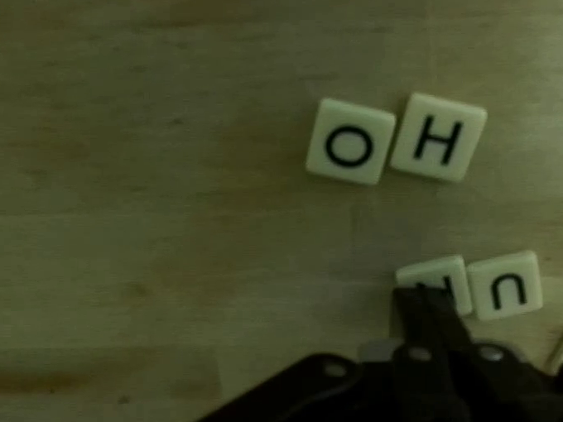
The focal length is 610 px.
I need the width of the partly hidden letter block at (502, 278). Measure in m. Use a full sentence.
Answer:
A grasp on the partly hidden letter block at (502, 278) requires a jaw opening of about 0.018 meters.
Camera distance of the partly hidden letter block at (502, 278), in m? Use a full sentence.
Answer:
The camera is separated from the partly hidden letter block at (502, 278) by 0.168 meters.
